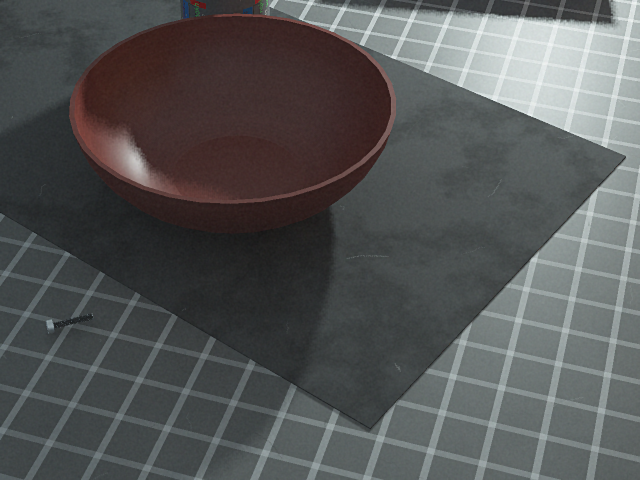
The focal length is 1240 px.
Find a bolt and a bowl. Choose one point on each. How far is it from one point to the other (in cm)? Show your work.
Bolt: pixel (67, 322), depth: about 66.8 cm
Bowl: pixel (233, 120), depth: about 80.4 cm
Offset in the image plane: about 14.6 cm
Depth offset = 80.4 - 66.8 = 13.6 cm
Straight-line distance = sqrt(offset in the image plane^2 + depth offset^2) = sqrt(14.6^2 + 13.6^2) = 20.0 cm
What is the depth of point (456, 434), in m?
0.621
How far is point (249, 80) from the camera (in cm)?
81.0
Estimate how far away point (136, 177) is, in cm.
74.9
